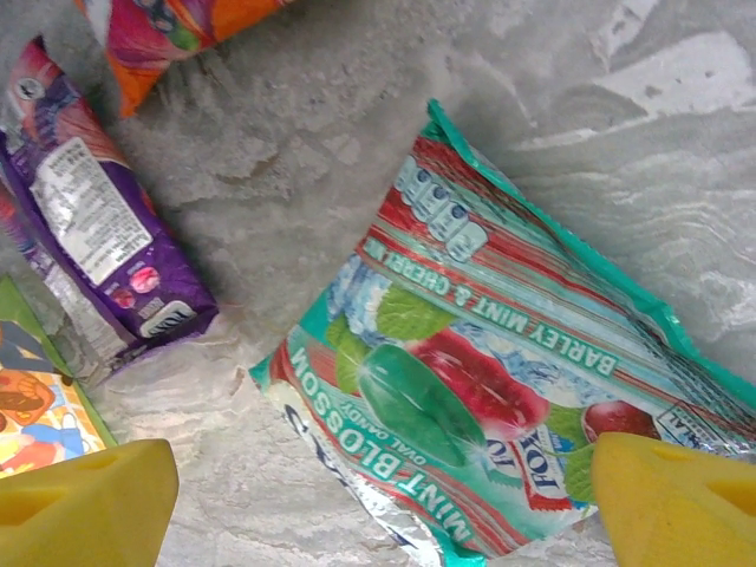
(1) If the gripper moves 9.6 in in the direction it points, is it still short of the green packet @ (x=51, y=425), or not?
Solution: No.
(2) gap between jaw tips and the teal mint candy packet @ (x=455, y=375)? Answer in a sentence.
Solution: The teal mint candy packet @ (x=455, y=375) lies roughly 2.1 in from the fingertips.
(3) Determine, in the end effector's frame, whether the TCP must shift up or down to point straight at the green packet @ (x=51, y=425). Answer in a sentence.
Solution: In the gripper's own frame, the vertical direction toward the green packet @ (x=51, y=425) is down.
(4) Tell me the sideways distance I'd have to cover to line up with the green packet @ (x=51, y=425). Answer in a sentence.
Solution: Relative to the jaws, the side-to-side position of the green packet @ (x=51, y=425) is 8.9 in left.
